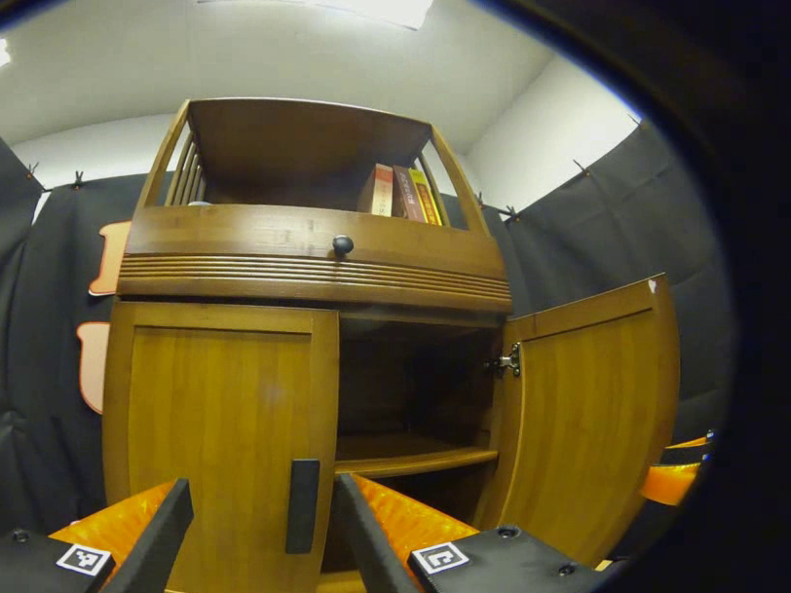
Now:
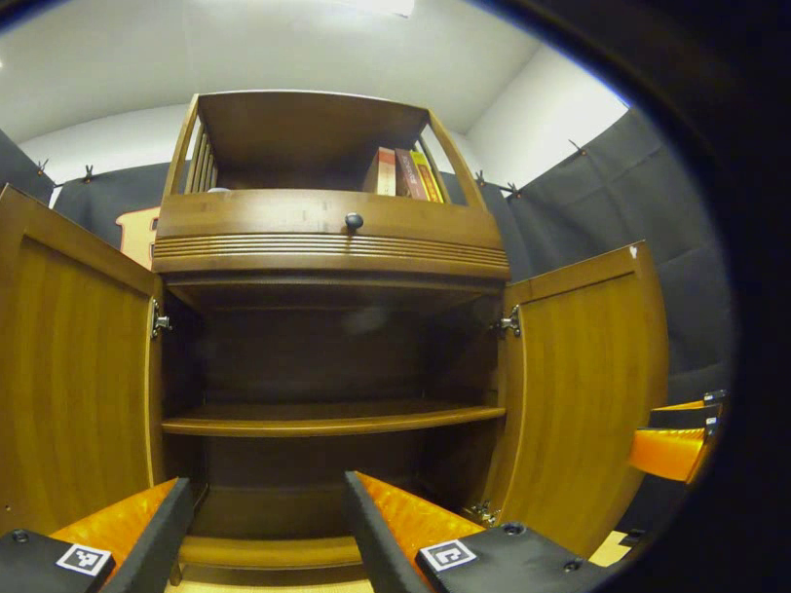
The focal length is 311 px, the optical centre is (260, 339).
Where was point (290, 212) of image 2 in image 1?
[273, 232]
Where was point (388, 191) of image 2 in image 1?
[383, 211]
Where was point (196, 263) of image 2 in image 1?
[164, 286]
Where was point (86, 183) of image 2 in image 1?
[74, 190]
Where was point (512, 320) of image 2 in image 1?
[512, 359]
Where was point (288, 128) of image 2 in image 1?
[282, 140]
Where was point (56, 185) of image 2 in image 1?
[45, 190]
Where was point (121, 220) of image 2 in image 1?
[105, 231]
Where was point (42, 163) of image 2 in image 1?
[32, 166]
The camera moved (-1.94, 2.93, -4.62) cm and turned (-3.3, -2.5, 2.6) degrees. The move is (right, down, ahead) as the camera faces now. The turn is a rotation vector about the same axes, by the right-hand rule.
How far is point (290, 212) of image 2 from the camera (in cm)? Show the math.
Match in image 1: (273, 232)
Lens distortion: too large to triangulate
Estimated depth ≈ 42.0 cm
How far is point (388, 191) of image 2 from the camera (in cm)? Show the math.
Match in image 1: (383, 211)
Lens distortion: too large to triangulate
Estimated depth ≈ 57.6 cm
